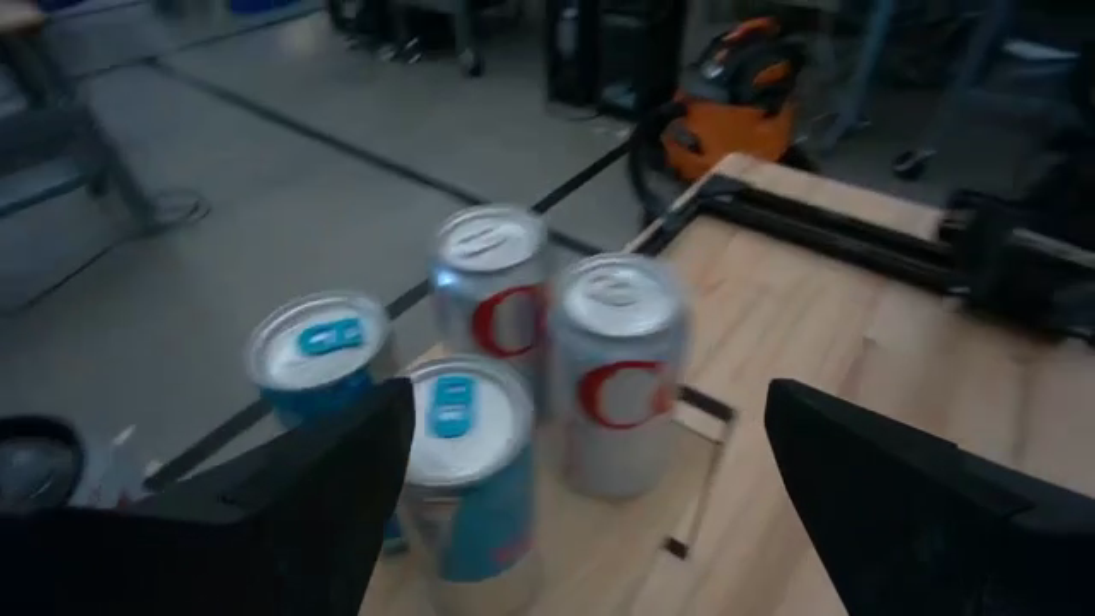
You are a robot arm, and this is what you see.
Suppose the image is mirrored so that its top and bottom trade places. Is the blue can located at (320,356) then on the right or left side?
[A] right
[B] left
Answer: B
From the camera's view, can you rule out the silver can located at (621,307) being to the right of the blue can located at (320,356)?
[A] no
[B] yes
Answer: A
